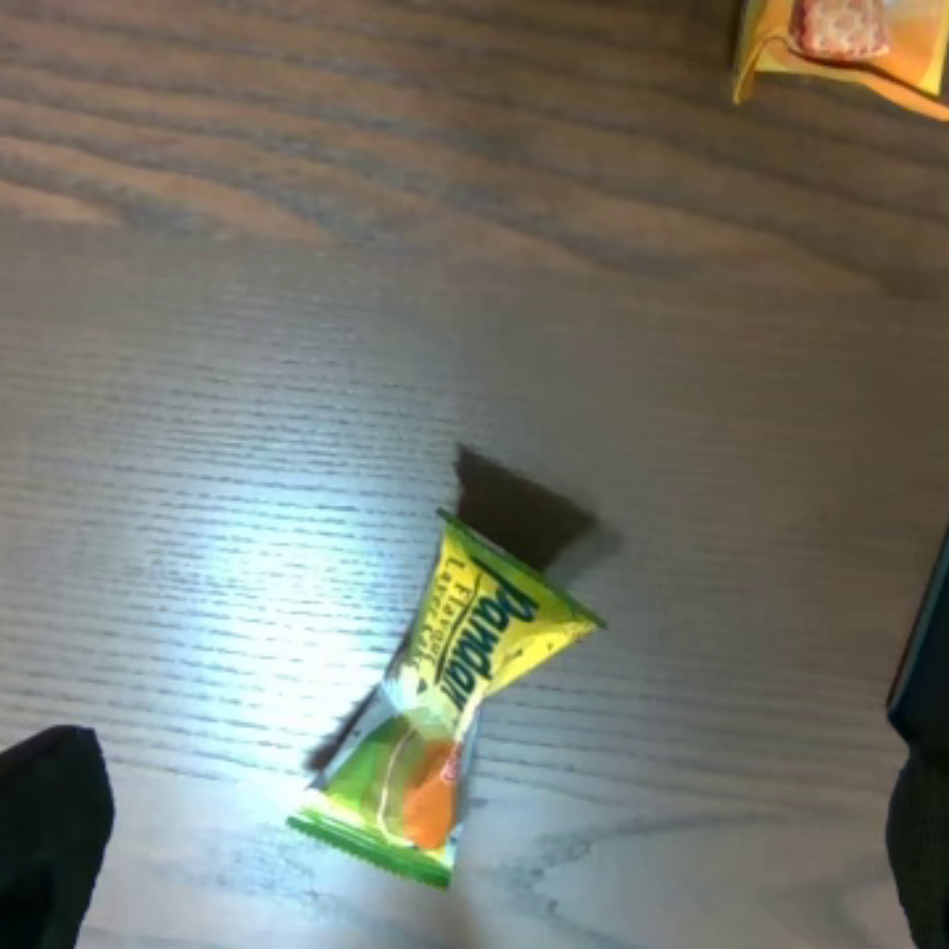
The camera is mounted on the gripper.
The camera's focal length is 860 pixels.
### From where the fingers are now, what move reaches the orange-yellow packet seen at (889, 61)? Give all three directions.
9.9 cm to the right, then 7.2 cm up, then 16.5 cm forward

### I need the distance from the fingertips to the green packet seen at (496, 620).
About 14.3 cm

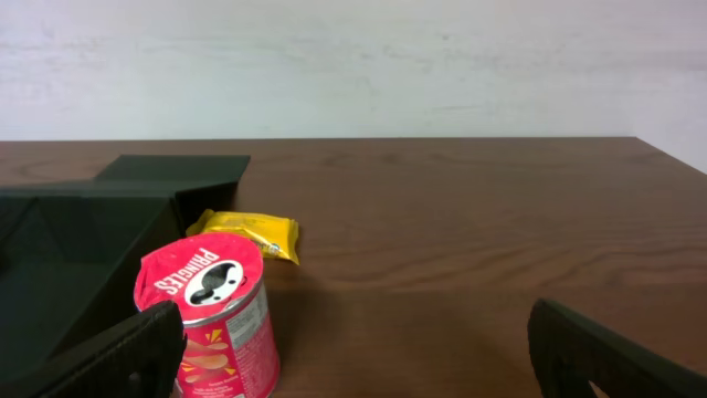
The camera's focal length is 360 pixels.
### I need the distance from the fingertips to the red can.
About 13.5 cm

